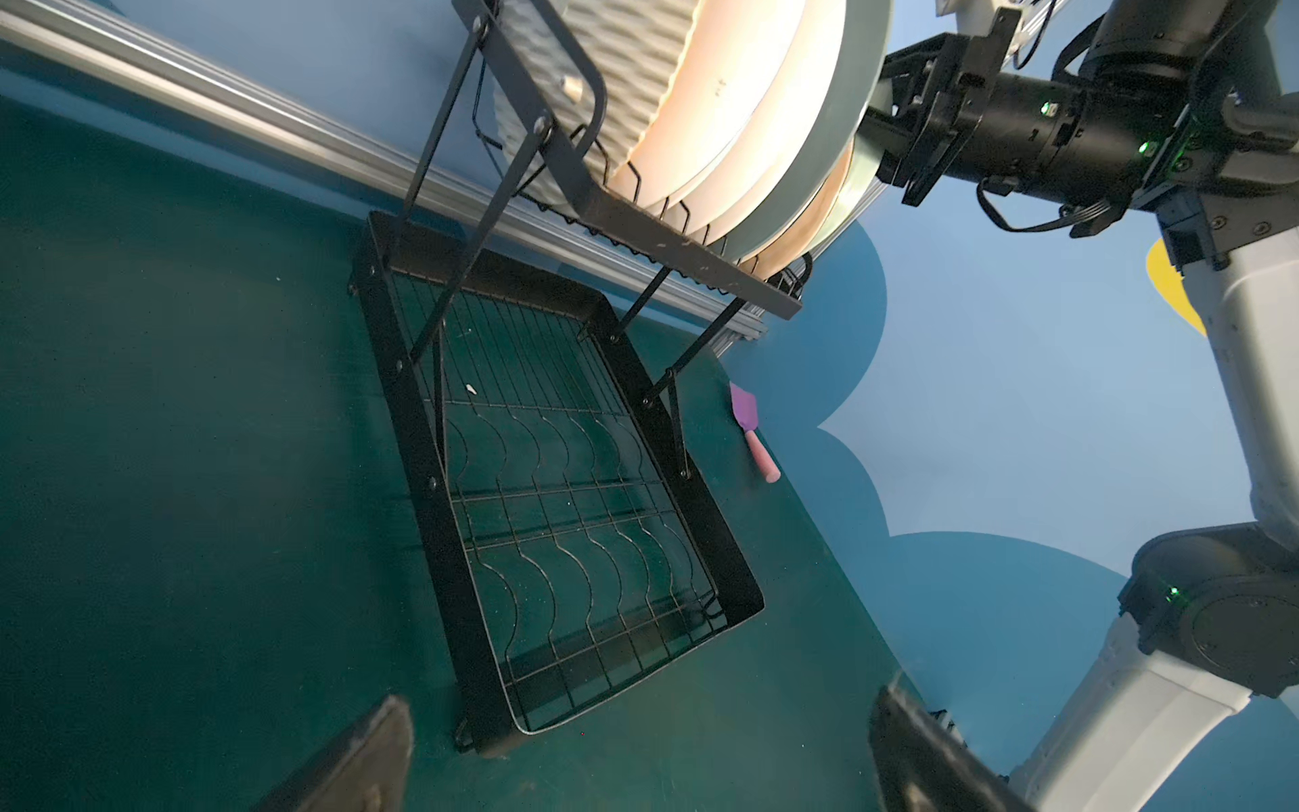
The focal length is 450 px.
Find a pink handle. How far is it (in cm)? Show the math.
Pixel: (764, 461)
Edges: (745, 432), (775, 480)
Span in pixels = sqrt((775 - 745)^2 + (480 - 432)^2) = 57 px
Actual span: about 8.8 cm
Distance from the camera = focal length * actual span / span in pixels = 450 * 8.8 / 57 = 69.5 cm
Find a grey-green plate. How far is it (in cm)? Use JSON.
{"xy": [841, 103], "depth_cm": 25.1}
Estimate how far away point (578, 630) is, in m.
0.367
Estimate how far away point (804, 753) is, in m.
0.457
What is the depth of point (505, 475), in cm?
40.2
